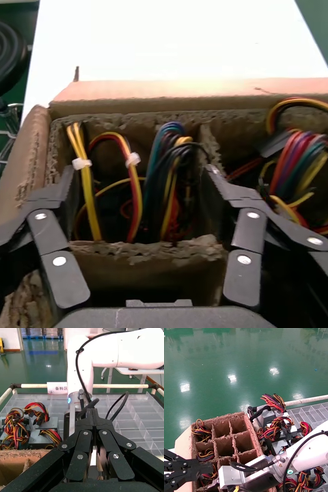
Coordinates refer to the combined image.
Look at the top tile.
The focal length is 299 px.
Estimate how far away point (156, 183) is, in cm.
16.3
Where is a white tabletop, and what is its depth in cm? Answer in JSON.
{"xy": [171, 34], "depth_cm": 65.0}
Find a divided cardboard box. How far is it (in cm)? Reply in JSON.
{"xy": [149, 262], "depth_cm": 15.9}
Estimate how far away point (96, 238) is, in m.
0.156
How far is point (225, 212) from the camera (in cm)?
12.0
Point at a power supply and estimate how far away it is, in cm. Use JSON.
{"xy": [166, 185], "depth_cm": 16.4}
